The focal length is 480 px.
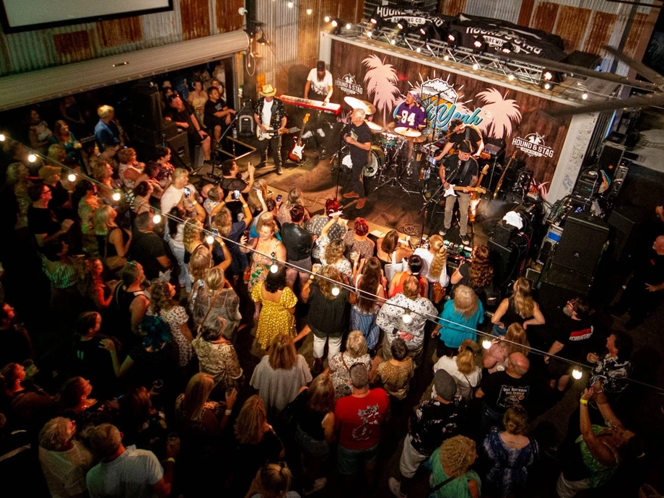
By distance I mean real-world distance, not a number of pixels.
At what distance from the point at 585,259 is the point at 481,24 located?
6177mm

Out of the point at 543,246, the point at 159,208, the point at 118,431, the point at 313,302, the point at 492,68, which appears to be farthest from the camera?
the point at 492,68

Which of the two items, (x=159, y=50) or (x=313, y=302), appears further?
(x=159, y=50)

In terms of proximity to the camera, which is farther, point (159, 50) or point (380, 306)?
point (159, 50)

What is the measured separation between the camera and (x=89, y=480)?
10.6ft

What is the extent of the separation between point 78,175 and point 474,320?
192 inches

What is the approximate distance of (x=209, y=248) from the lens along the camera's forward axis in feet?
16.7

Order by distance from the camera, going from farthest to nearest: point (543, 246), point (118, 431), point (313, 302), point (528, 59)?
point (543, 246) > point (313, 302) > point (528, 59) > point (118, 431)

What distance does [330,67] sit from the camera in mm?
11281

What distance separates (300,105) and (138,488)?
8330 millimetres

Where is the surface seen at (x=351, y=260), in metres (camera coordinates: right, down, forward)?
(0.21, 0.13, 5.43)

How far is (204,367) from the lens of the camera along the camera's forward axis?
4.37 meters

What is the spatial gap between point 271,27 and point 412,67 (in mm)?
3324

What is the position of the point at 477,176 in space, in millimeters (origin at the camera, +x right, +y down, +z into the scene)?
(2502, -1251, 8399)

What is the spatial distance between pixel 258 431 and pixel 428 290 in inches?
105

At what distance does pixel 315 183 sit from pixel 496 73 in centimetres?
403

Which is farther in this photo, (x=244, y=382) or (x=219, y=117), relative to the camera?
(x=219, y=117)

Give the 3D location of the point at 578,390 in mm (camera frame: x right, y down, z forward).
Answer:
(2810, 1609, 5607)

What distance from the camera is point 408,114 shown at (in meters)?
9.91

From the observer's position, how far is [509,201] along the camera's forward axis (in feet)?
29.4

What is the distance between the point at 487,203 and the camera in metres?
9.04

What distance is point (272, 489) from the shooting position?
2.92 metres

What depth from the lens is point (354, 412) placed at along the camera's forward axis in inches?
146
